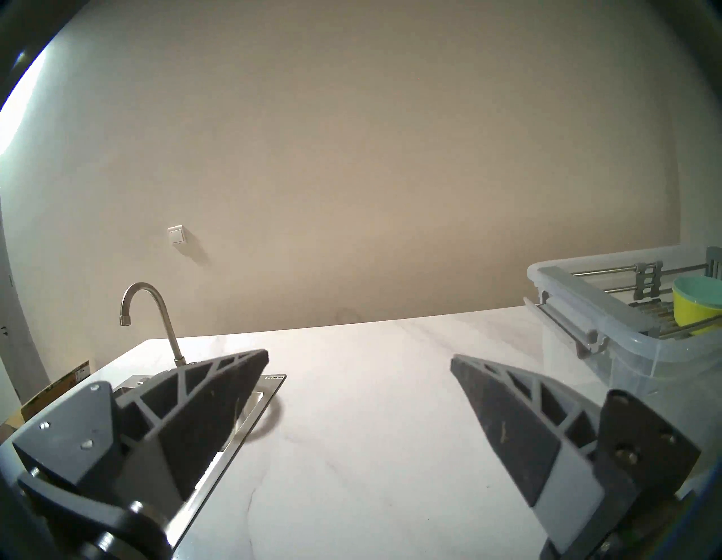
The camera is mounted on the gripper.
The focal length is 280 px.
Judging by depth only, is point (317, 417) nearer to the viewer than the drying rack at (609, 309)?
no
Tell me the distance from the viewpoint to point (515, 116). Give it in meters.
0.889
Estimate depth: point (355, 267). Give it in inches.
43.2
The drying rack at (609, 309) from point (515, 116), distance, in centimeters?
95.5
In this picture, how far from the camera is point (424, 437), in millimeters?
412
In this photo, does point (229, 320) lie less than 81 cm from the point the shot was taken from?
no
